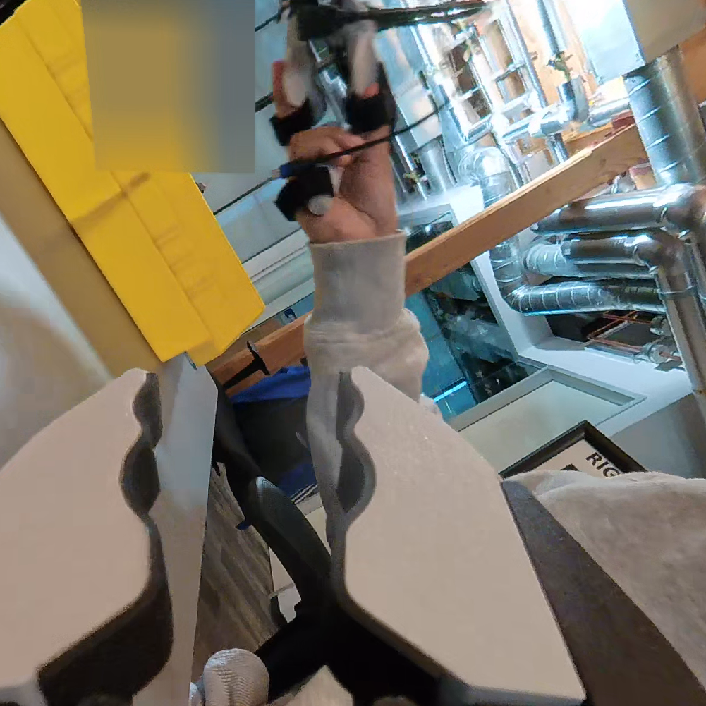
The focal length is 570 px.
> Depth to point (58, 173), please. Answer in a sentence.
In camera coordinates, point (58, 173) has a depth of 0.42 meters.
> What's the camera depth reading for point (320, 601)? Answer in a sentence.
The camera sees point (320, 601) at a depth of 0.45 meters.
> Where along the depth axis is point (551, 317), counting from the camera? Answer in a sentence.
The camera is separated from point (551, 317) by 4.79 meters.
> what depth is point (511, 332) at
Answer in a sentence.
From the viewpoint of this photo, point (511, 332) is 4.77 meters away.
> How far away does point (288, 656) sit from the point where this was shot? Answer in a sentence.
Along the camera's viewing axis, point (288, 656) is 0.45 meters out.
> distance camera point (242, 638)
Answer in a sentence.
Point (242, 638) lies at roughly 2.23 meters from the camera.
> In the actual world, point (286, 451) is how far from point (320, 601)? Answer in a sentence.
The direct distance between point (286, 451) and point (320, 601) works out to 2.09 meters.
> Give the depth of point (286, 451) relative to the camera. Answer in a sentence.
The image puts point (286, 451) at a depth of 2.50 meters.
